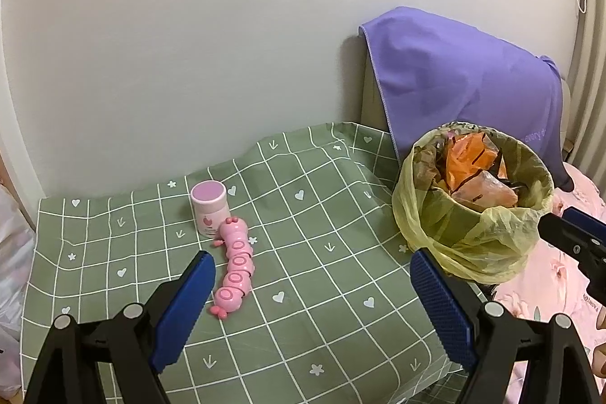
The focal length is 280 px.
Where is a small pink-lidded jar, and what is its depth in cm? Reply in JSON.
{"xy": [209, 208], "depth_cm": 33.3}
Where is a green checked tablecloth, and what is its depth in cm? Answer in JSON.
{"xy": [314, 300], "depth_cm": 29.4}
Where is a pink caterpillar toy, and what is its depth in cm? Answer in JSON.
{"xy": [235, 269], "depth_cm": 29.8}
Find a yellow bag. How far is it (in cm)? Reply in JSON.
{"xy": [472, 237], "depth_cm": 30.6}
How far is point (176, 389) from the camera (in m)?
0.190
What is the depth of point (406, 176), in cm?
39.3
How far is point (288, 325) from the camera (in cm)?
26.6
